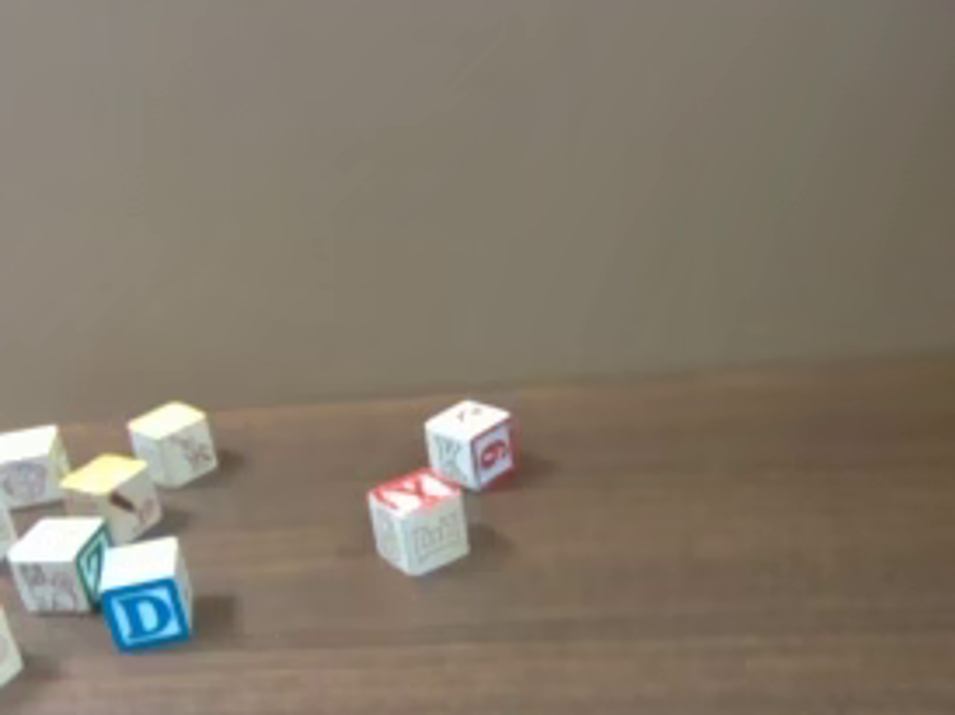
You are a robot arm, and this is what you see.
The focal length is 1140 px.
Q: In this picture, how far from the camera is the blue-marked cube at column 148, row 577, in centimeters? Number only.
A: 43.7
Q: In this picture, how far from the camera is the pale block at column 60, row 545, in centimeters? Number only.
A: 46.5
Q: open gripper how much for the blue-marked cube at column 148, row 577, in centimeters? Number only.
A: 3.5
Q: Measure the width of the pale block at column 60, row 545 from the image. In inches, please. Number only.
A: 1.4
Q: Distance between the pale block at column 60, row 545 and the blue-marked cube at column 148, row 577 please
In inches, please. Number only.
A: 2.1
